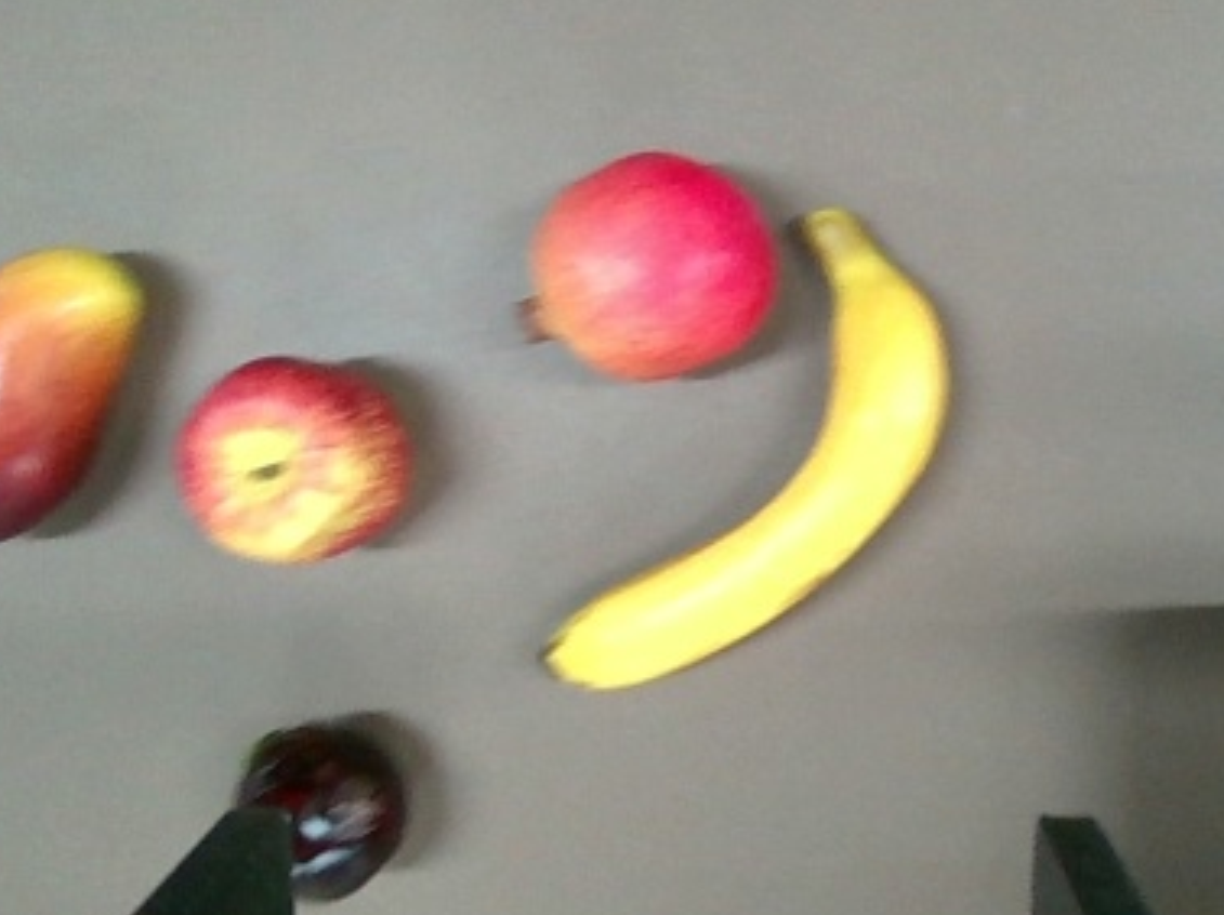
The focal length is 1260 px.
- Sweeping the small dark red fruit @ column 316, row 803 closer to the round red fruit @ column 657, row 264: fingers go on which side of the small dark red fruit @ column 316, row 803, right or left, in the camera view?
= left
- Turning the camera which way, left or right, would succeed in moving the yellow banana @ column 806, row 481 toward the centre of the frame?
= right
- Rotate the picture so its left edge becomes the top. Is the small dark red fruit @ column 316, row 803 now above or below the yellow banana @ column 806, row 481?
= above
